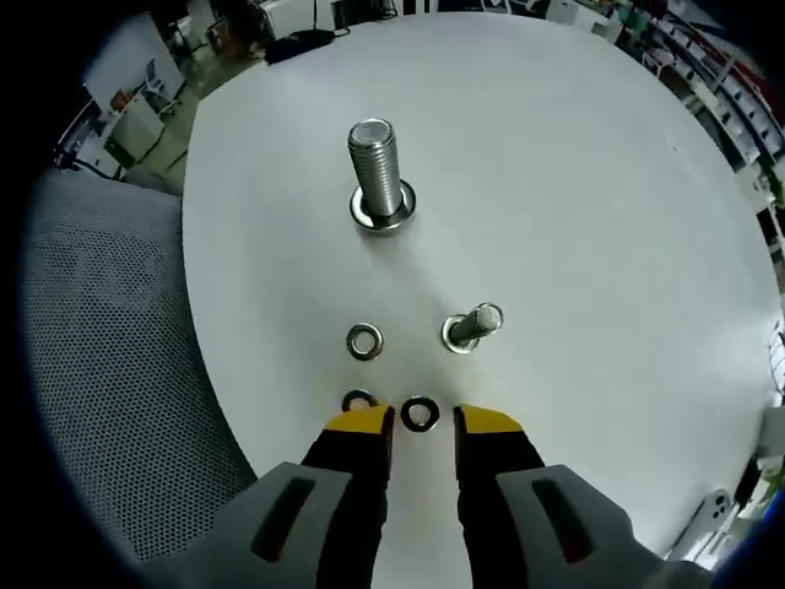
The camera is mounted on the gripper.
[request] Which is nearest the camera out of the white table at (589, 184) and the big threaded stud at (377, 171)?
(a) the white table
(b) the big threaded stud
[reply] (b) the big threaded stud
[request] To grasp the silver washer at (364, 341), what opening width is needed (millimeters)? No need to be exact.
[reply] 20 millimetres.
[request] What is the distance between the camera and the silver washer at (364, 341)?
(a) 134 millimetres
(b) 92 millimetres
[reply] (a) 134 millimetres
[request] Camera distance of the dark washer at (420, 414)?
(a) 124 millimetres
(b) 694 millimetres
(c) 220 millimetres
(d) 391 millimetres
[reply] (a) 124 millimetres
